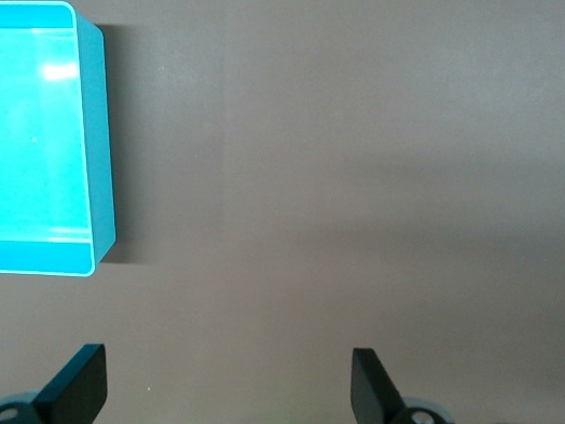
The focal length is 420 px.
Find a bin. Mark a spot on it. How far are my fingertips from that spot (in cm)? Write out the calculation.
Where the fingertips would meet: pixel (229, 372), depth ≈ 16.4 cm
Bin: pixel (94, 134), depth ≈ 53.6 cm
Forward = object depth − fingertip depth = 53.6 − 16.4 = 37.2 cm
Right of the fingertips ≈ -19.7 cm
Down from the fingertips ≈ -16.5 cm
Distance = √(forward² + right² + down²) = √(37.2² + (-19.7)² + (-16.5)²) = 45.2 cm
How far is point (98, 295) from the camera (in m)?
0.641
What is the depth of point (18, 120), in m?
0.589
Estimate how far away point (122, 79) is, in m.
0.569
